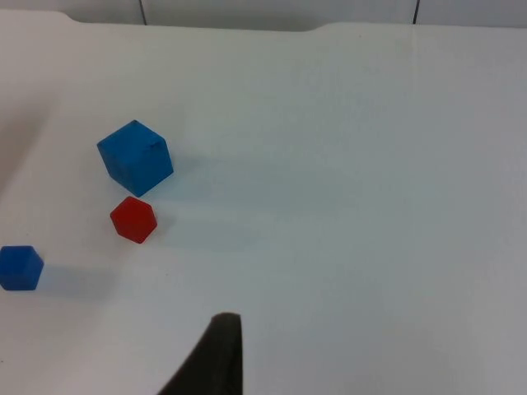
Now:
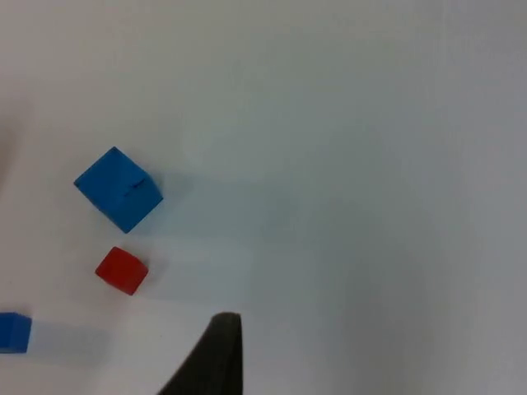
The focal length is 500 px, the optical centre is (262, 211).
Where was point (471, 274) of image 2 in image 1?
[452, 228]
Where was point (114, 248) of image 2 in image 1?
[129, 197]
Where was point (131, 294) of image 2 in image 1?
[140, 242]
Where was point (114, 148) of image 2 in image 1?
[134, 121]
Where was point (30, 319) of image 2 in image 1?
[42, 262]
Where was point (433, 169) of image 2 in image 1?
[413, 153]
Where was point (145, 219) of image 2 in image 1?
[156, 187]
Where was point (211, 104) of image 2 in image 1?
[219, 107]
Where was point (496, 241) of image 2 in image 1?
[473, 204]
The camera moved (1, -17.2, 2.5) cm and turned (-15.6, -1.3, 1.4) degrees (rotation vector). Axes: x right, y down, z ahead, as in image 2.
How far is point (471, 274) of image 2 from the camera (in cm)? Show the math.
Same point in image 1: (452, 228)
Lens distortion: small
Without the rotation = (452, 228) rotated by (15.6, 1.3, -1.4) degrees = (470, 84)
Shift in y = 84 − 274 = -190 px
Pixels from centre = 84 − 211 = -127 px
Depth = (focal length × move down − pixels from centre × move ahead) ÷ shift = (500 × (-17.2) − (-127) × 2.5) ÷ (-190) = (-8600 − (-317.5)) ÷ (-190) = -8282.5 ÷ (-190) = 43.6 cm
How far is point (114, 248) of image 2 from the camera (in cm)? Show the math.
Same point in image 1: (129, 197)
Lens distortion: small
Without the rotation = (129, 197) rotated by (15.6, 1.3, -1.4) degrees = (133, 60)
Shift in y = 60 − 248 = -188 px
Pixels from centre = 60 − 211 = -151 px
Depth = (focal length × move down − pixels from centre × move ahead) ÷ shift = (500 × (-17.2) − (-151) × 2.5) ÷ (-188) = (-8600 − (-377.5)) ÷ (-188) = -8222.5 ÷ (-188) = 43.7 cm
